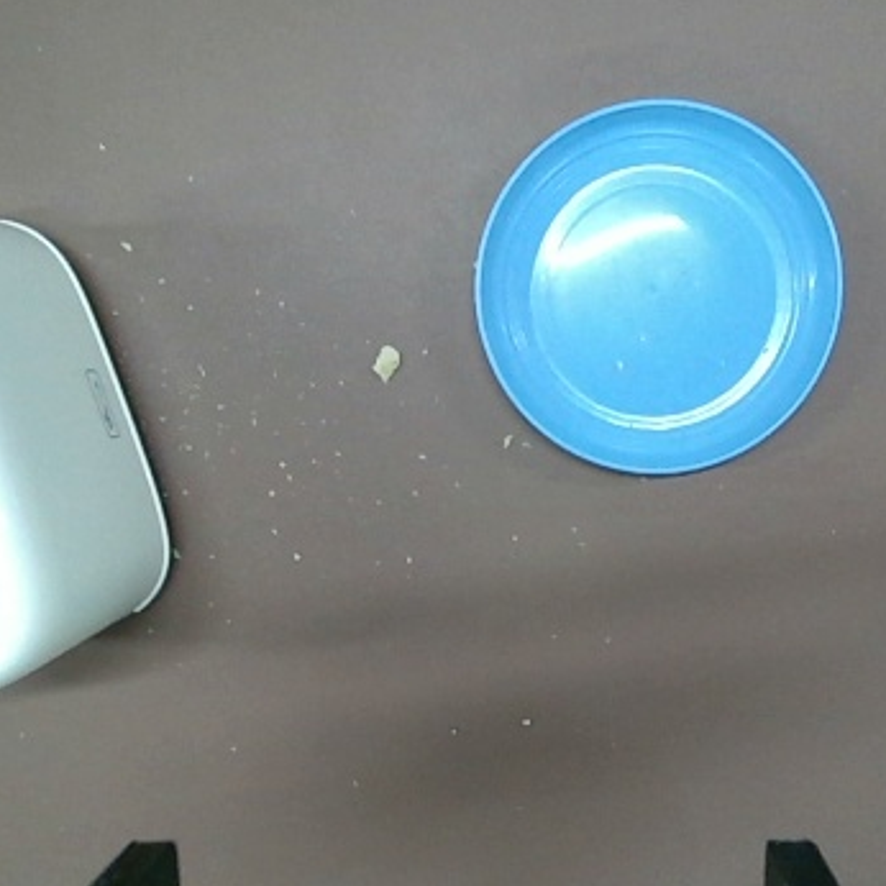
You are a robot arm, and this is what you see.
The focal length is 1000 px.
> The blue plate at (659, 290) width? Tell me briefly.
Roughly 19.6cm.
